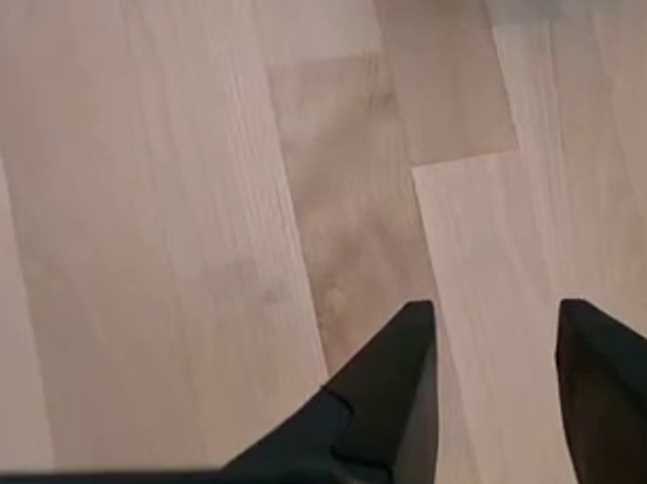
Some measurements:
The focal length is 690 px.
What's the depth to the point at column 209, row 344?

249 millimeters

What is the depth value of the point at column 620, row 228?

272 millimeters

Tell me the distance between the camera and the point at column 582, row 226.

270 millimeters

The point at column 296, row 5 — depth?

268 millimeters

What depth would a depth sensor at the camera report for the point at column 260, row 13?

266 millimeters

